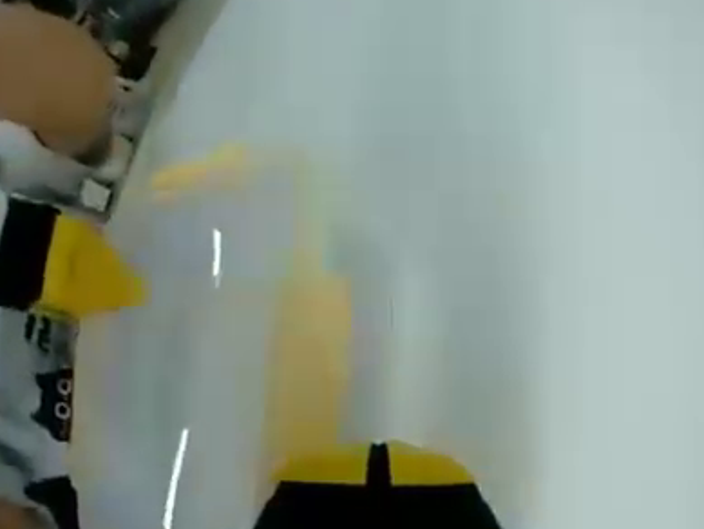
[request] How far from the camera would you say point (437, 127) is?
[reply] 18.4 centimetres from the camera.
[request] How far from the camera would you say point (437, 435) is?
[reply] 13.9 centimetres from the camera.
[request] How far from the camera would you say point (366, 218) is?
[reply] 18.8 centimetres from the camera.
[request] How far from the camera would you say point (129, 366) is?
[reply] 26.1 centimetres from the camera.
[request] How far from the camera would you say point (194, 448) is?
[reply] 20.2 centimetres from the camera.
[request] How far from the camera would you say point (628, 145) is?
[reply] 13.2 centimetres from the camera.
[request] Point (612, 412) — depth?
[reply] About 10.8 centimetres from the camera.
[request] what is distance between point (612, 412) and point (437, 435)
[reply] roughly 7.1 centimetres
